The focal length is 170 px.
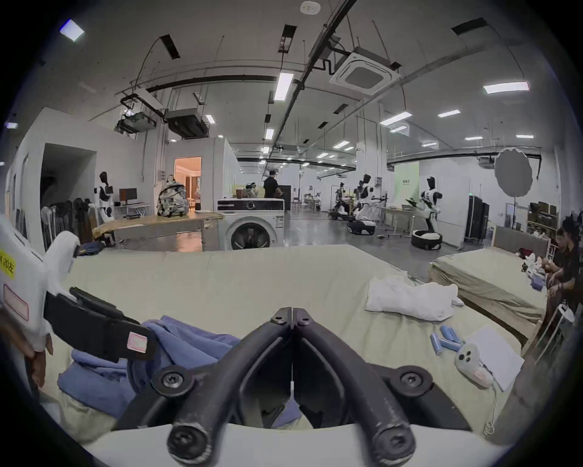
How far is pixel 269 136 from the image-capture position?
678.6cm

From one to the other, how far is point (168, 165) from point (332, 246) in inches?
271.04

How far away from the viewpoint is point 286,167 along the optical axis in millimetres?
7645

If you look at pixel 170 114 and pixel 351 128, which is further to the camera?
pixel 351 128

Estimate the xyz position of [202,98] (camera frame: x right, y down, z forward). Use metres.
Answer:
(-3.558, -5.350, 4.888)

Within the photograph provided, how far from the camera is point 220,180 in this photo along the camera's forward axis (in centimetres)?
577.3

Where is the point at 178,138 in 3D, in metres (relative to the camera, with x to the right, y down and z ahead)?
(-4.396, -3.690, 5.115)

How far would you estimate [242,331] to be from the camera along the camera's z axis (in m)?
0.36

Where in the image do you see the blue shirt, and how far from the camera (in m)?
(189, 341), 0.292 m

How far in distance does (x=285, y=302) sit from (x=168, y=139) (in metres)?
7.45

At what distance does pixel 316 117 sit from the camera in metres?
7.35

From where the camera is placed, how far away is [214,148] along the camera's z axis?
17.875ft

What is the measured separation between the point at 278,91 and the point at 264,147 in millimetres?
4585

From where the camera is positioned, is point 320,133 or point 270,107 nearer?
point 270,107

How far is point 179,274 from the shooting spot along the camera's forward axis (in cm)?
60.4

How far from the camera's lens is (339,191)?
22.408ft

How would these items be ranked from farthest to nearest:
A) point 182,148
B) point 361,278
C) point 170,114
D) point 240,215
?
point 182,148, point 170,114, point 240,215, point 361,278

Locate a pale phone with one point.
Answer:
[473, 364]

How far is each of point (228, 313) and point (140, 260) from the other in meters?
0.68
